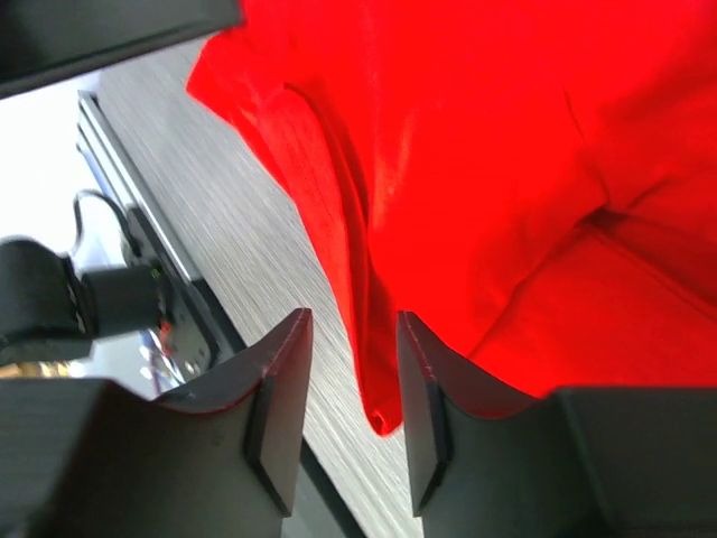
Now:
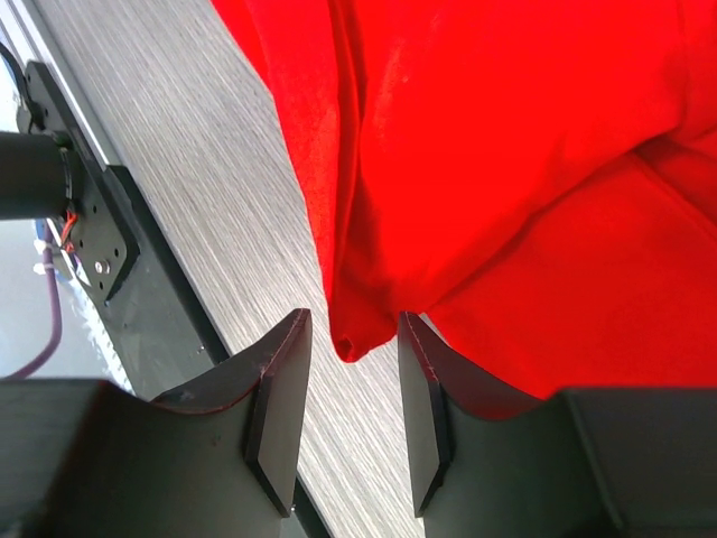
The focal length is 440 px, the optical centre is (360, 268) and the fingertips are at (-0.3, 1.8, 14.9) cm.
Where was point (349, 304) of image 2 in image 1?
[379, 381]
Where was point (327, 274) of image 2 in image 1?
[354, 347]
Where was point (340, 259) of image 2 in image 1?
[364, 336]
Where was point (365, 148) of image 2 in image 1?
[372, 244]
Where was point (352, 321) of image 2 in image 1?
[382, 399]
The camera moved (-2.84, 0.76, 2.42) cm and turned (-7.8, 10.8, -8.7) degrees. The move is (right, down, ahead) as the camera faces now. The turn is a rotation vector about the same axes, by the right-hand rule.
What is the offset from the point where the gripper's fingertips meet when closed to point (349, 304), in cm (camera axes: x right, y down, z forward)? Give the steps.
Same point in image 1: (379, 381)
Lens distortion: small
With the camera's turn undone = (379, 381) rotated by (7.8, -10.8, 8.7) degrees = (284, 315)
Shift in x = 284 - 349 = -65 px
Pixels from centre = 284 - 360 = -76 px
Depth = (focal length × move right - pixels from centre × move ahead) / shift = (440 × (-2.84) - (-76) × 2.42) / (-65) = (-1249.6 - (-183.92)) / (-65) = -1065.68 / (-65) = 16.4 cm
Right of the camera = (x - centre x) × depth / focal length = (349 - 360) × 16.4 / 440 = -0.4 cm
Down from the camera = (y - centre y) × depth / focal length = (304 - 268) × 16.4 / 440 = 1.3 cm
From the fingertips = (right, down, depth) - fingertips = (-0.4, 1.3, 16.4) - (-0.3, 1.8, 14.9) = (-0.1, -0.5, 1.5) cm
Between the fingers? maybe
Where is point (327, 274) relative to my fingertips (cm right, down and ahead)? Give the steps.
Same point in image 1: (354, 347)
Lens distortion: small
With the camera's turn undone = (354, 347) rotated by (7.8, -10.8, 8.7) degrees = (263, 279)
Shift in x = 263 - 327 = -64 px
Pixels from centre = 263 - 360 = -97 px
Depth = (focal length × move right - pixels from centre × move ahead) / shift = (440 × (-2.84) - (-97) × 2.42) / (-64) = (-1249.6 - (-234.74)) / (-64) = -1014.86 / (-64) = 15.9 cm
Right of the camera = (x - centre x) × depth / focal length = (327 - 360) × 15.9 / 440 = -1.2 cm
Down from the camera = (y - centre y) × depth / focal length = (274 - 268) × 15.9 / 440 = 0.2 cm
From the fingertips = (right, down, depth) - fingertips = (-1.2, 0.2, 15.9) - (-0.3, 1.8, 14.9) = (-0.9, -1.6, 1.0) cm
Between the fingers? no
